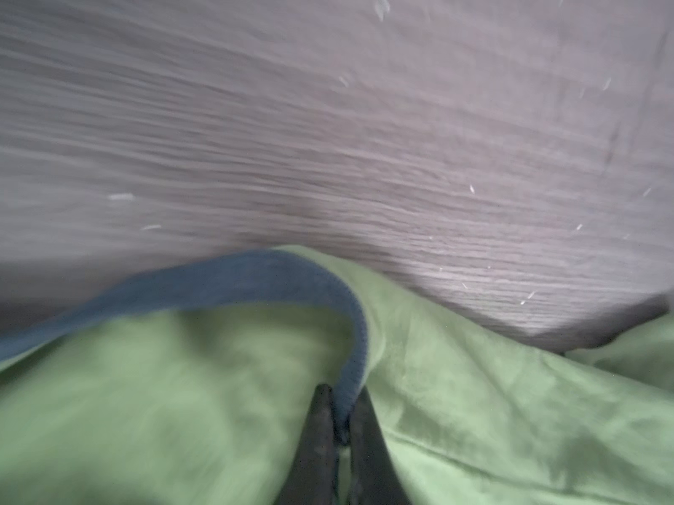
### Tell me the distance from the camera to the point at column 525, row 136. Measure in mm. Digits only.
120

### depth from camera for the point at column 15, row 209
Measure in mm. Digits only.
87

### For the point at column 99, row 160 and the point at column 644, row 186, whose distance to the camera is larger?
point at column 644, row 186

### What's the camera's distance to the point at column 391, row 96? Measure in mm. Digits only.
105

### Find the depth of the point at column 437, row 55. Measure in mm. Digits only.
106

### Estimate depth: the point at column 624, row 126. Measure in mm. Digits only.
131

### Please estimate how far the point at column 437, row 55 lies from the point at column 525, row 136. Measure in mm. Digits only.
50

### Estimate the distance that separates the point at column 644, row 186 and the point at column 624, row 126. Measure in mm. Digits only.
32

